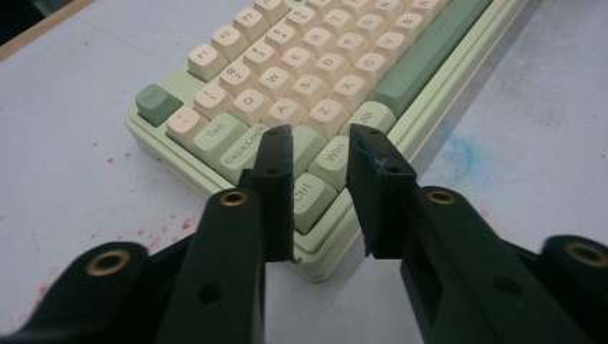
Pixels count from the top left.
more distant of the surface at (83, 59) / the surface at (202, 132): The surface at (83, 59).
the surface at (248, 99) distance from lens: 6.3 inches.
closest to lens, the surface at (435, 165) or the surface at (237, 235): The surface at (237, 235).
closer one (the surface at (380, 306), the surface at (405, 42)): The surface at (380, 306).
